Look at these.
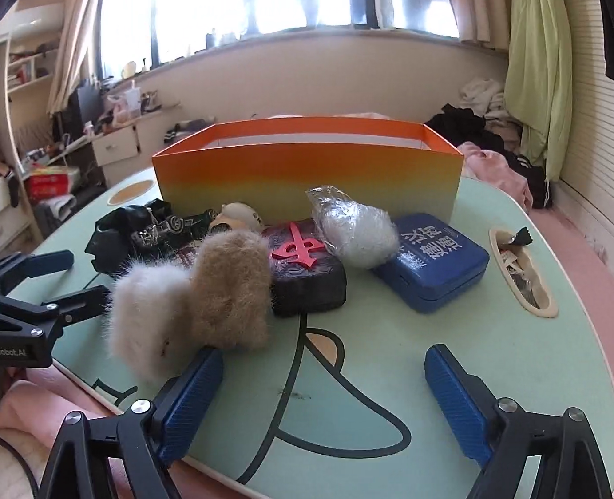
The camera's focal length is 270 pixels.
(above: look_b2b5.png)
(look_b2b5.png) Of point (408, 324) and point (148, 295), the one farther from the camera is point (408, 324).
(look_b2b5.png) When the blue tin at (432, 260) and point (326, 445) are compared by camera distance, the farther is the blue tin at (432, 260).
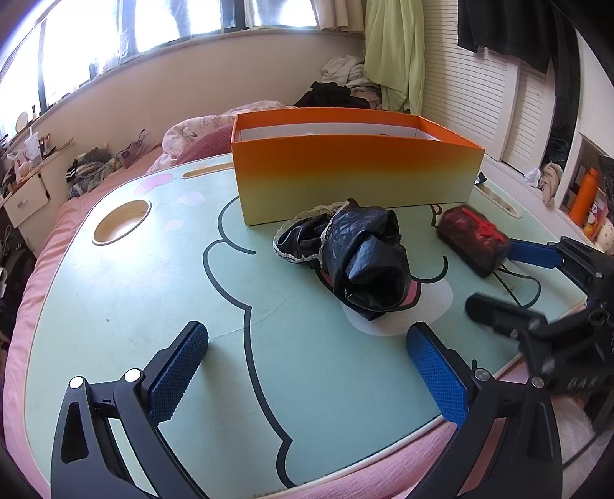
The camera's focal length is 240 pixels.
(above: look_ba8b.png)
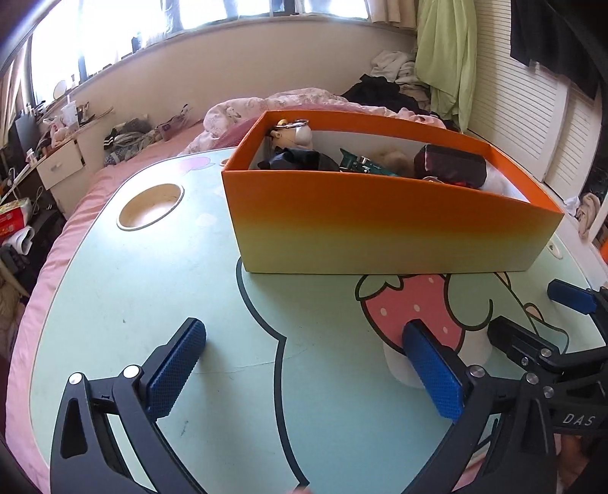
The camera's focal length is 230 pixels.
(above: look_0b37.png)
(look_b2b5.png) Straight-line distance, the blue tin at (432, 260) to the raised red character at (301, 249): 7.2 cm.
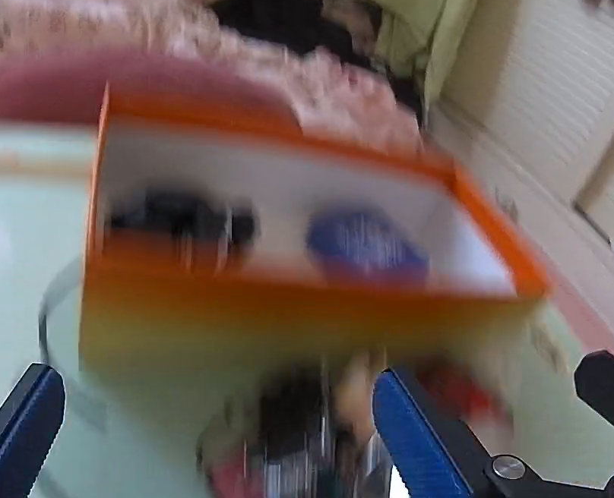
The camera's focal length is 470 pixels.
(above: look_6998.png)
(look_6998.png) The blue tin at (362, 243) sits 27.6 cm from the camera.
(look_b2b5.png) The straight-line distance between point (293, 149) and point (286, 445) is 16.6 cm.
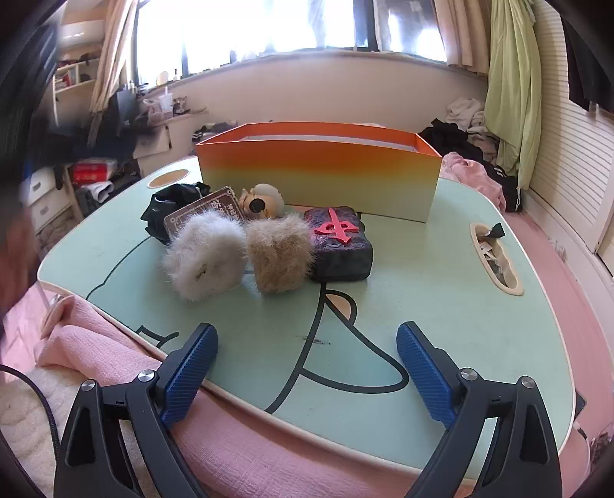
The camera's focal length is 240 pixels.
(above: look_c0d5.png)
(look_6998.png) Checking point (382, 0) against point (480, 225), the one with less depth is point (480, 225).
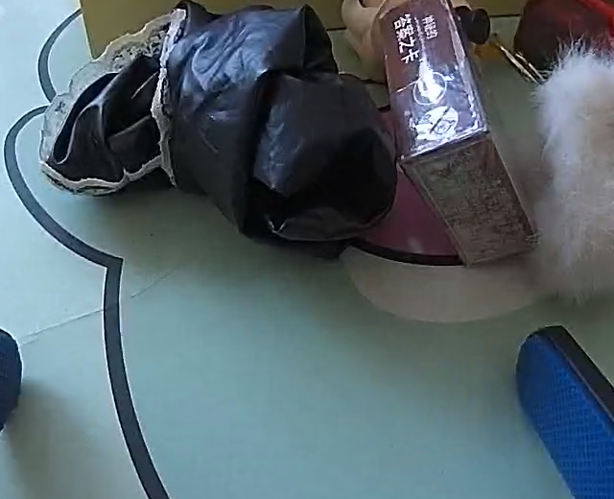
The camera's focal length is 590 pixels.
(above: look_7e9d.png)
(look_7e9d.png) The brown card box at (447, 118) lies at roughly 11.2 cm from the camera.
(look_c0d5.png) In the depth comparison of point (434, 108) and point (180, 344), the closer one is point (180, 344).
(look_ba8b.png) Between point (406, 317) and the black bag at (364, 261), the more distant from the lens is point (406, 317).
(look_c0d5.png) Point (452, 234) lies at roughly 19.7 cm from the camera.
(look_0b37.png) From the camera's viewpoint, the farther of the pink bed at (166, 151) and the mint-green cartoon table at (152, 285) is the pink bed.
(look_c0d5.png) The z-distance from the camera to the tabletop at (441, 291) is 14.2 cm.
